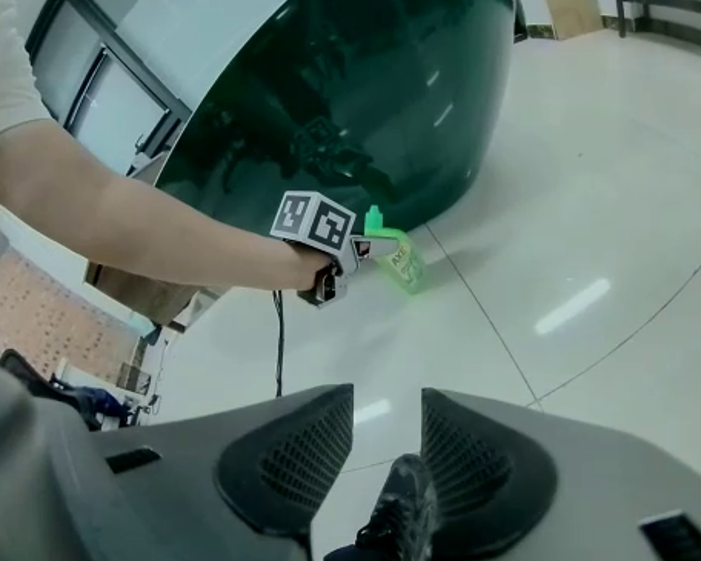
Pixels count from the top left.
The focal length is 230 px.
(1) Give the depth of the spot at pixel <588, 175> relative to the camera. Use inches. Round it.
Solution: 14
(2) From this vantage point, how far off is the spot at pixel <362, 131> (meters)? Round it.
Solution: 0.36
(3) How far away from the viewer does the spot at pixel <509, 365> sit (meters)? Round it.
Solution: 0.32
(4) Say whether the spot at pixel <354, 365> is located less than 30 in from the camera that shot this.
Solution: Yes
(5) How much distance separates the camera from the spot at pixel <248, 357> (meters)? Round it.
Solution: 0.83
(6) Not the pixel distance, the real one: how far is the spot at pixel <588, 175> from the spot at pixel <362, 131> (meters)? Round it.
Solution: 0.55
